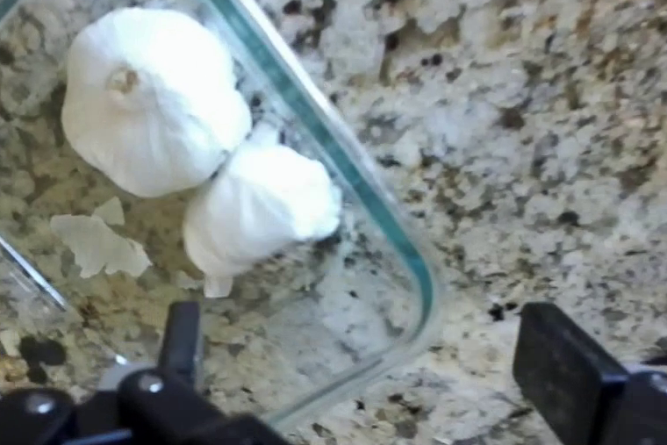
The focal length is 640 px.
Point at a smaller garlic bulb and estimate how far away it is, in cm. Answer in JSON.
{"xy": [261, 206], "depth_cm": 21.0}
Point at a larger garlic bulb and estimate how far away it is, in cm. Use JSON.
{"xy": [156, 102], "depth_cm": 19.5}
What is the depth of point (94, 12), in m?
0.231
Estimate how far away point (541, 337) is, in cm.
15.0
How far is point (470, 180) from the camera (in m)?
0.244
